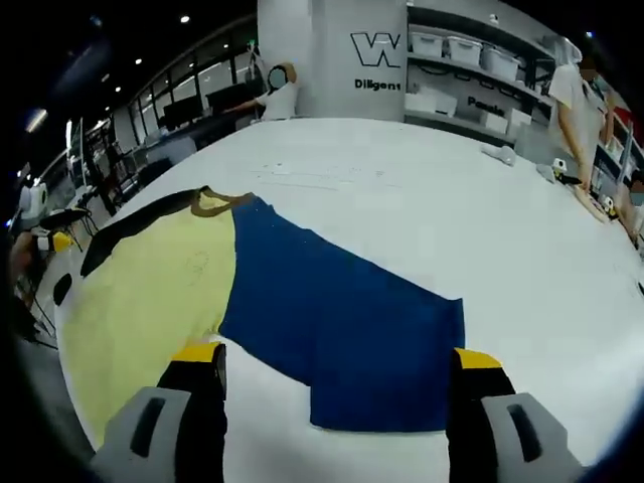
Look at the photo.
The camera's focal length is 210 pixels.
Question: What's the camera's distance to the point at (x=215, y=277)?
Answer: 19.5 cm

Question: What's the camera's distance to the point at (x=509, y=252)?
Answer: 20.7 cm

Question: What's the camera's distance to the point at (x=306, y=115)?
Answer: 203.3 cm

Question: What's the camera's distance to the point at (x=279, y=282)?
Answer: 19.2 cm

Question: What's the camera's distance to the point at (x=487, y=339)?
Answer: 13.7 cm

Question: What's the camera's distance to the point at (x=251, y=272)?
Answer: 20.1 cm

